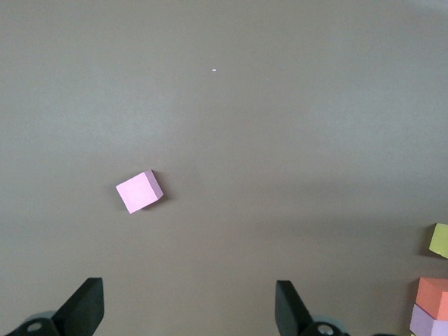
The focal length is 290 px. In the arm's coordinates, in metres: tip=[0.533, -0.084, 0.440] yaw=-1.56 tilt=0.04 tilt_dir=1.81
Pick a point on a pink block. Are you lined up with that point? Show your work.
Pink block: pixel (141, 191)
Spot straight below the gripper: (211, 194)
Offset right in the image ≈ -0.130 m
Offset up in the image ≈ 0.015 m
Image right, in the arm's axes = (cos(yaw), sin(yaw)) = (cos(-1.56), sin(-1.56)) = (0.011, -1.000)
Image up, in the arm's axes = (-sin(yaw), cos(yaw)) = (1.000, 0.011)
Move = offset right * image right + offset up * image up = -0.130 * (0.011, -1.000) + 0.015 * (1.000, 0.011) = (0.014, 0.130) m
New position = tip + move = (0.533, -0.084) + (0.014, 0.130) = (0.547, 0.046) m
Distance to move = sqrt(0.014^2 + 0.130^2) = 0.131 m
Lined up (within 0.02 m)? 0.131 >= 0.02, so no
